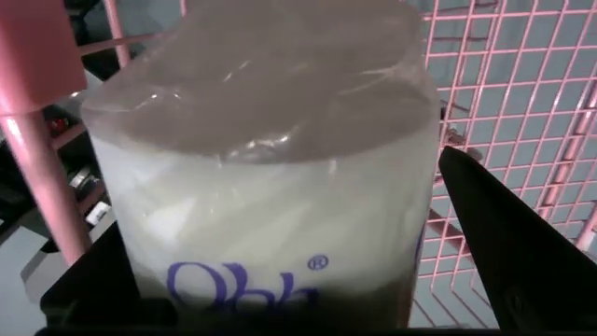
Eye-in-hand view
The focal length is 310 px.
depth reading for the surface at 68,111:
564 mm
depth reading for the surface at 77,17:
590 mm
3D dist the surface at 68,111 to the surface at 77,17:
191 mm
